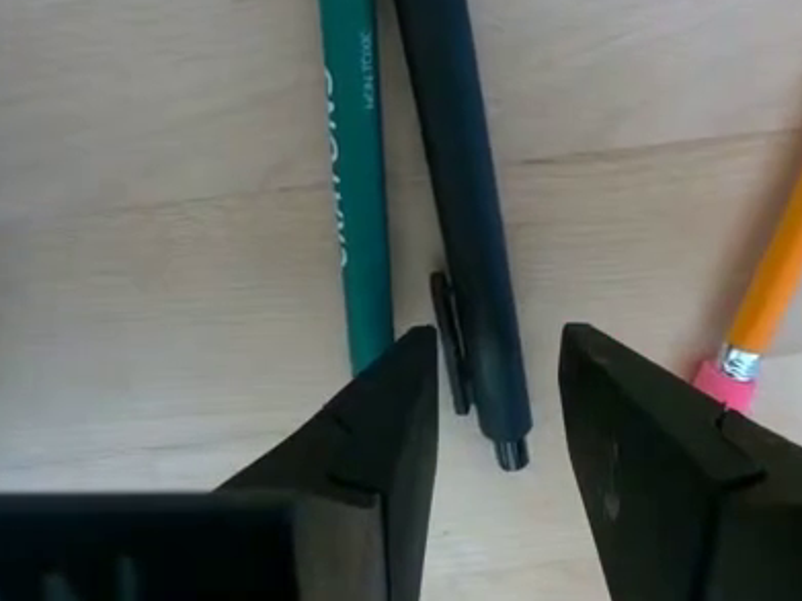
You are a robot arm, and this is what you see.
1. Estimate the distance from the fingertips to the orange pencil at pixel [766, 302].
Roughly 0.053 m.
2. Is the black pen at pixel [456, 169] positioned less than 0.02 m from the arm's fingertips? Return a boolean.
False
